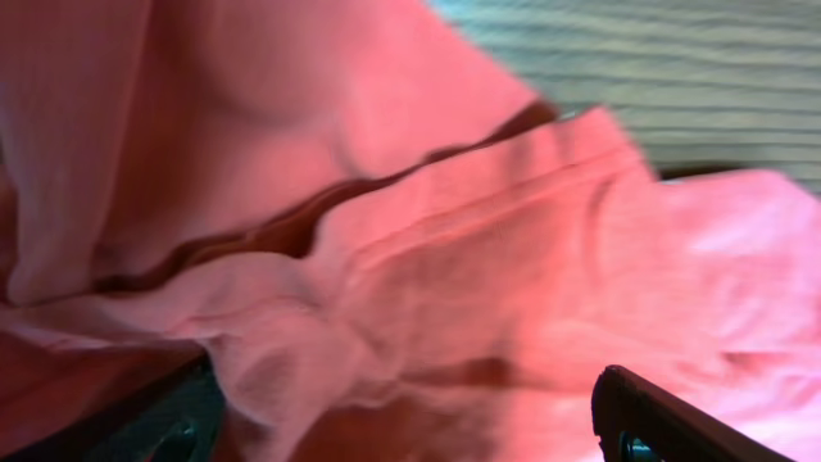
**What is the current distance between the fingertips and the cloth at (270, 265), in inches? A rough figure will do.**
Distance from the claw tips to the cloth at (270, 265) is estimated at 2 inches.

